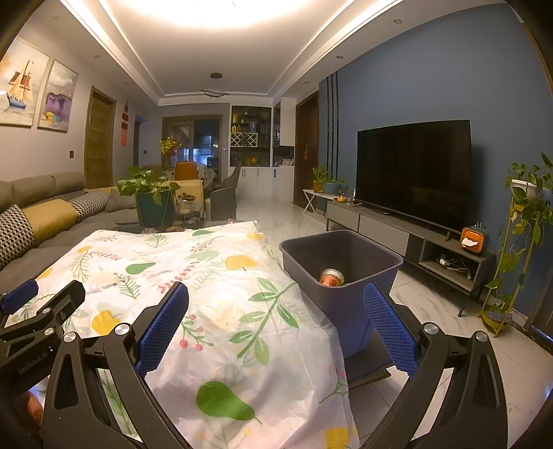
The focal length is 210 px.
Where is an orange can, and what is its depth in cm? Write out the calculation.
Pixel: (331, 277)
Endpoints: (320, 275), (344, 280)
Apparent size = sqrt((344 - 320)^2 + (280 - 275)^2) = 25 px
Real size: about 6.5 cm
Distance = focal length * real size / apparent size = 210 * 6.5 / 25 = 54.6 cm
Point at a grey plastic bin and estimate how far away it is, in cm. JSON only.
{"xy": [349, 276], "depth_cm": 57.6}
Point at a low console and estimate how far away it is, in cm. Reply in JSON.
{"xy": [408, 242], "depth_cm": 137.5}
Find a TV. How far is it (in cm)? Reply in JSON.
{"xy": [415, 173], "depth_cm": 150.6}
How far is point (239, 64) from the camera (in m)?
2.781
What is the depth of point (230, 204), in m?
2.392
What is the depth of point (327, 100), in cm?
297.4
